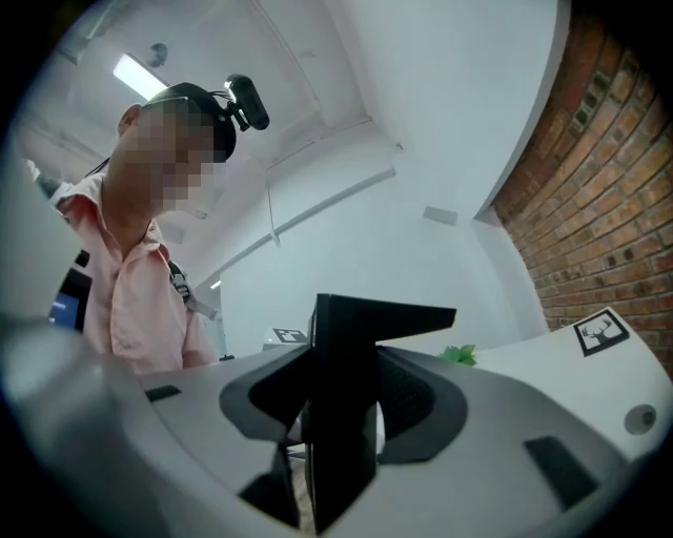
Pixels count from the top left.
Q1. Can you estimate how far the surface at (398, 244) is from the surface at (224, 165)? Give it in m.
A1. Best guess: 2.312 m.

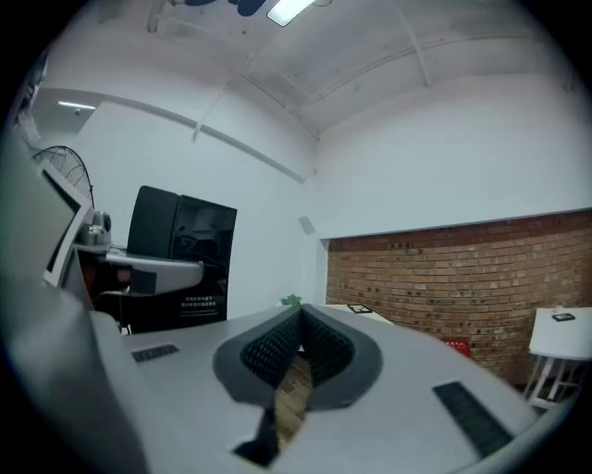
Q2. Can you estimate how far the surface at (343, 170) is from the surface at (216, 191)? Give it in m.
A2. Best guess: 1.340 m.

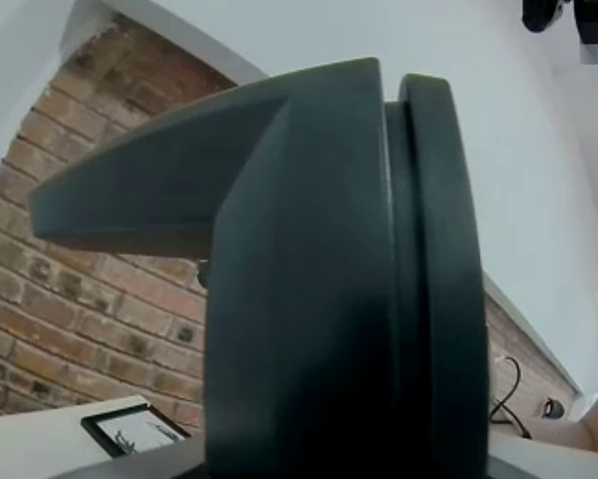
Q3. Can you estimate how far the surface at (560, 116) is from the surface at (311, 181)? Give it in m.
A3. Best guess: 2.259 m.

